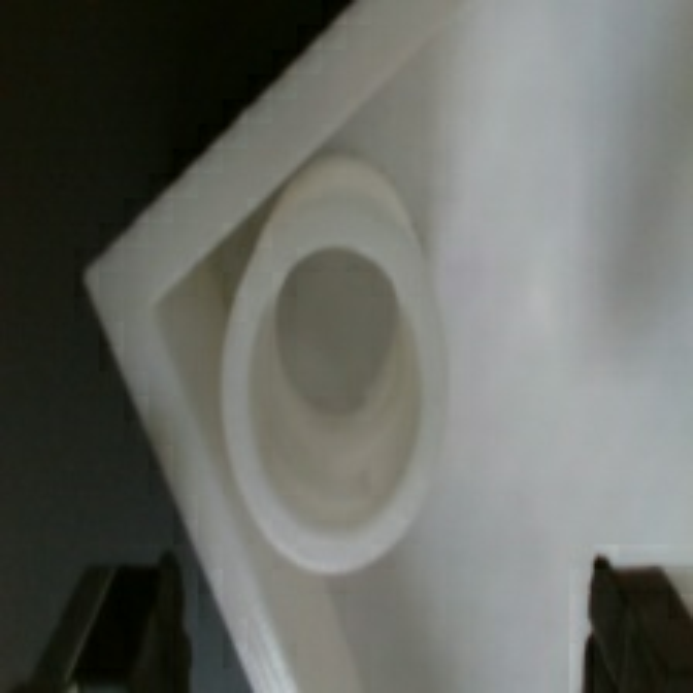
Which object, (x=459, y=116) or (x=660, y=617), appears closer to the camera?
(x=660, y=617)

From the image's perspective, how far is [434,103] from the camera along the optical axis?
9.3 cm

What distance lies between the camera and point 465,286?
10.0 centimetres

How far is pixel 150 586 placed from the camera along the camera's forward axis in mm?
78

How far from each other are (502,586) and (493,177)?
5.3 cm

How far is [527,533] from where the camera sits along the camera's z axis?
0.363 feet

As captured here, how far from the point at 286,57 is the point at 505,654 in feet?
0.298

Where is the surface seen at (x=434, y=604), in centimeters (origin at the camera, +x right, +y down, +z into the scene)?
(1.9, 3.5, 11.4)

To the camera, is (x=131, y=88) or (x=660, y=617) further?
(x=131, y=88)

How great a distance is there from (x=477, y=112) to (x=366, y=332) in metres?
0.033

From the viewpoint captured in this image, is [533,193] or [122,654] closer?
[122,654]

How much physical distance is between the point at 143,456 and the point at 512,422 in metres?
0.080

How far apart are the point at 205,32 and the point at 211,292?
0.028 meters

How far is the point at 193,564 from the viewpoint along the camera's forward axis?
11.3cm

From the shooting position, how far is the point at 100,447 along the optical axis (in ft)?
0.348

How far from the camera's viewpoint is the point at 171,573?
0.082m

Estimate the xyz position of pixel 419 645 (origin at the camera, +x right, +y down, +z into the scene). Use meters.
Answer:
(0.016, 0.041, 0.116)

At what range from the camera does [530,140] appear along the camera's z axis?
0.311 feet

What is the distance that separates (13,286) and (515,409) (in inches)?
4.15

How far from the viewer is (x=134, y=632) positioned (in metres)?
0.072

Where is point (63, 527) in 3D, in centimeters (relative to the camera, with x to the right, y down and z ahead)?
(-6.5, 2.4, 11.0)
